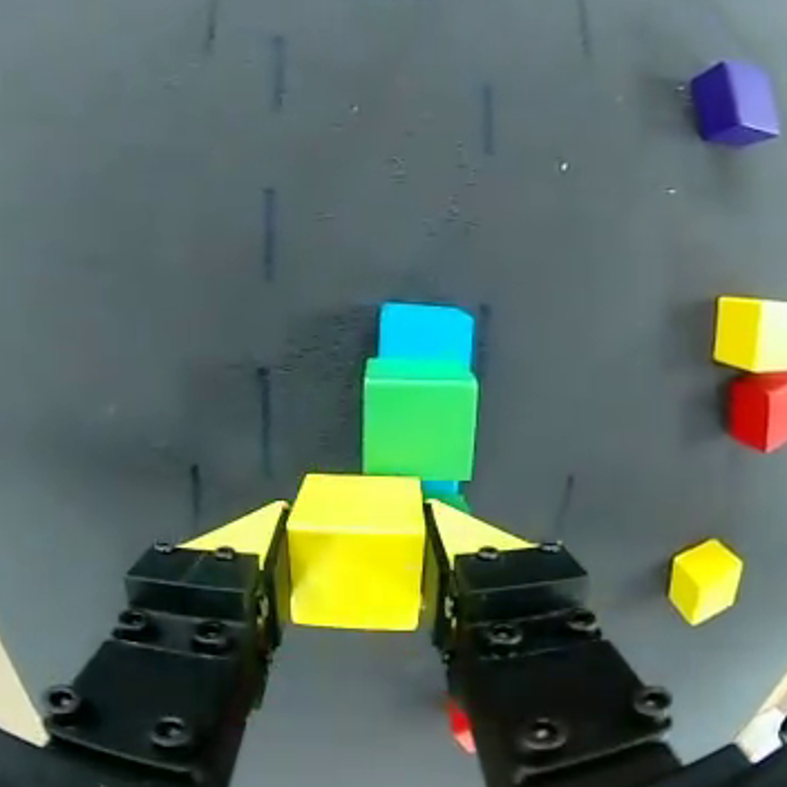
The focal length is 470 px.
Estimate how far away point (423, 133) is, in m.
0.170
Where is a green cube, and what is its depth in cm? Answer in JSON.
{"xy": [421, 419], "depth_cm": 12.3}
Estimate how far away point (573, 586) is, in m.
0.066
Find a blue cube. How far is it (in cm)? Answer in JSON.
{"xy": [425, 334], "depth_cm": 14.9}
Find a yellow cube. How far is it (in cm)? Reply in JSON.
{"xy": [356, 548], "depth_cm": 9.3}
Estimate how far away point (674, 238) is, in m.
0.169
